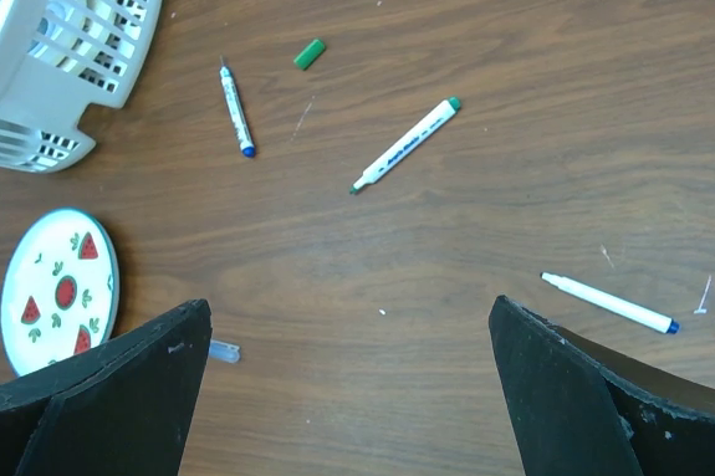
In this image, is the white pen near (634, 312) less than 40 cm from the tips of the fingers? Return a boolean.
True
